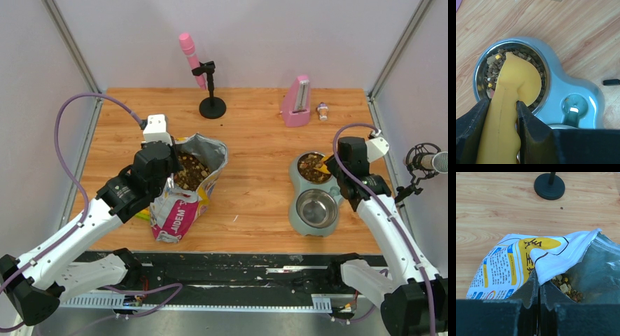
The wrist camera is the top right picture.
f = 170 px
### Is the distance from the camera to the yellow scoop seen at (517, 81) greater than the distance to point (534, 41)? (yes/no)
No

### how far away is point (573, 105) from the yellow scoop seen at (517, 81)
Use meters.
~0.110 meters

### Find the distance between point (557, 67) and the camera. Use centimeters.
~27.6 centimeters

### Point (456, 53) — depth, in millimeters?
~357 millimeters

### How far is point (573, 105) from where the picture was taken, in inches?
~9.9 inches

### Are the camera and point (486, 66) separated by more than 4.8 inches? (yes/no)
Yes

